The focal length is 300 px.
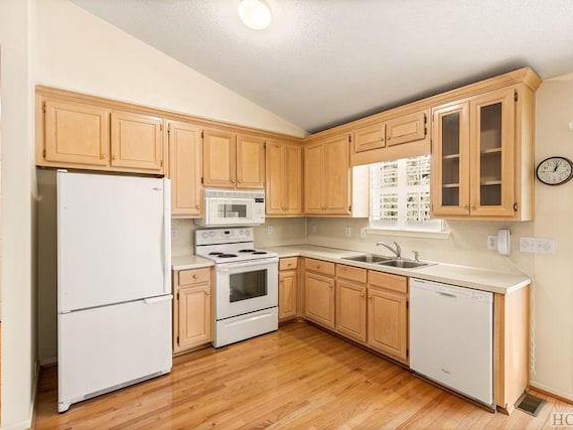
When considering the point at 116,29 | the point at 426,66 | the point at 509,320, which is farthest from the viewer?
the point at 116,29

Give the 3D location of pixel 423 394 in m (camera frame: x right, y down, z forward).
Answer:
(1.04, 1.35, 2.26)

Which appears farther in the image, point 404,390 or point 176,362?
point 176,362

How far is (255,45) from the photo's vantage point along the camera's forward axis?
268 centimetres

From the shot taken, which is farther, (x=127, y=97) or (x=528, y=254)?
(x=127, y=97)

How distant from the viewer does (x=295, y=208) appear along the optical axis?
13.1 ft

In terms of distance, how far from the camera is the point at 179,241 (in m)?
3.44

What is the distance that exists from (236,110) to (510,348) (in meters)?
3.46

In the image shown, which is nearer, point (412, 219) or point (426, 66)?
point (426, 66)

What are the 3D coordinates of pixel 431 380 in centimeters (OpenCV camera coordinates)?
(116, 132, 240)

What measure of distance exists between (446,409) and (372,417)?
544 millimetres

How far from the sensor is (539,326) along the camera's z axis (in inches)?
89.9

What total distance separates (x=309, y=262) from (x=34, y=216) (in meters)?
2.58

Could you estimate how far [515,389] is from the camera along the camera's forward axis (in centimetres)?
210

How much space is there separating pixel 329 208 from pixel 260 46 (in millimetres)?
1890

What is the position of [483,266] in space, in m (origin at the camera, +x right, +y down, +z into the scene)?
(1.69, 0.44, 2.56)

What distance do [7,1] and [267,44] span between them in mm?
1723

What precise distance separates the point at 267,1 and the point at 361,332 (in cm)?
293

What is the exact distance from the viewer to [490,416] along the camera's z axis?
199 cm

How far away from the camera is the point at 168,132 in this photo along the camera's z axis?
307 centimetres

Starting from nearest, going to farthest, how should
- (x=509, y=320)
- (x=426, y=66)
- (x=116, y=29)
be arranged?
(x=509, y=320)
(x=426, y=66)
(x=116, y=29)

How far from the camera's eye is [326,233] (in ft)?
13.7

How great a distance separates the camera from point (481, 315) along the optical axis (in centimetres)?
205
